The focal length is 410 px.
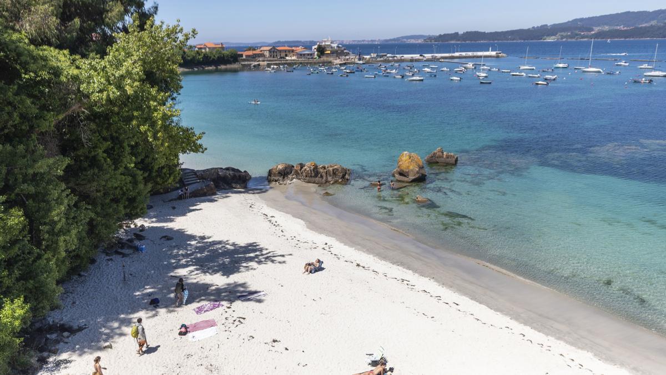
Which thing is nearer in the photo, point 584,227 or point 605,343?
point 605,343

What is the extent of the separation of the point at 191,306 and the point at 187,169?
2324 centimetres

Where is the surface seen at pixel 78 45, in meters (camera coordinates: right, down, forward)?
(-19.93, -11.09, 31.86)

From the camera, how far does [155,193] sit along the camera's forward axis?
111 feet

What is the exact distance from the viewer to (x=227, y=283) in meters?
20.4

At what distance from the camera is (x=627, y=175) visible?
3975 cm

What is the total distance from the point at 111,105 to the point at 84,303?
902 cm

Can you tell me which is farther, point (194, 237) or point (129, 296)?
point (194, 237)

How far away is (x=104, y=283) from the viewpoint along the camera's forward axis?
19.6 meters

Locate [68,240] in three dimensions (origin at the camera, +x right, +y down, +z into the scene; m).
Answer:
(-10.37, 2.07, 15.95)

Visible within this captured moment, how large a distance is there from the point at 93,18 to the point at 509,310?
36332mm

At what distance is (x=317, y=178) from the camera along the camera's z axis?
40156 mm

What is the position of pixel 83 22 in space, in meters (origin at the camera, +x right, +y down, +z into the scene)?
(-19.69, -13.01, 32.09)

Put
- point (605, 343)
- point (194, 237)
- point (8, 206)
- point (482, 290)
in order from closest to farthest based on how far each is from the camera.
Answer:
1. point (8, 206)
2. point (605, 343)
3. point (482, 290)
4. point (194, 237)

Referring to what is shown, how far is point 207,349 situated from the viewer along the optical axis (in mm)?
15430

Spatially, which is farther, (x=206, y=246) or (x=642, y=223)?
(x=642, y=223)

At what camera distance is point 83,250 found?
1844 centimetres

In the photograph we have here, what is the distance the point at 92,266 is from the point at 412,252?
18.2m

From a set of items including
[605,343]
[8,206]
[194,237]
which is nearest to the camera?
[8,206]

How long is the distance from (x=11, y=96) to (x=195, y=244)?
508 inches

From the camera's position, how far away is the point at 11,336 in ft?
39.7

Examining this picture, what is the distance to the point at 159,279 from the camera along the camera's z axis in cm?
2038

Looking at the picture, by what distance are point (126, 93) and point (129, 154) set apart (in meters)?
3.38
